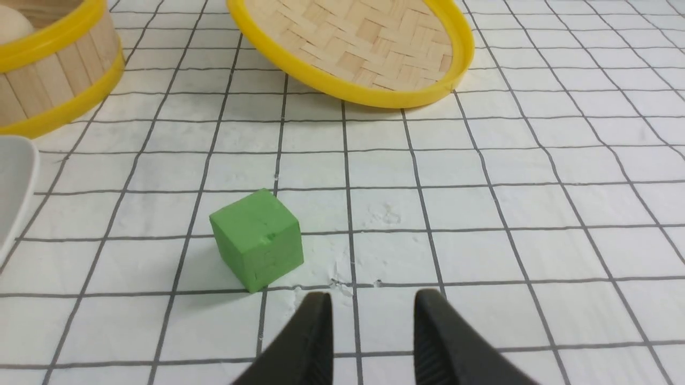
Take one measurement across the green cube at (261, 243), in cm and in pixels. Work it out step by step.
True size ≈ 4.6 cm
Opposite edges: (237, 201), (281, 276)
Size in the image = √((281 − 237)² + (276 − 201)²) = 87 px
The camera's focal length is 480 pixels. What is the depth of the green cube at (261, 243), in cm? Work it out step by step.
Depth = focal length × true size / size in the image = 480 × 4.6 / 87 = 25.4 cm
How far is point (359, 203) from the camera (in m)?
0.308
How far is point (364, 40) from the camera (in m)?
0.428
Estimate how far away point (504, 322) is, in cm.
24.7
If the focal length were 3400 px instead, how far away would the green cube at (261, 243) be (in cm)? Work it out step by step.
Depth = focal length × true size / size in the image = 3400 × 4.6 / 87 = 179.8 cm
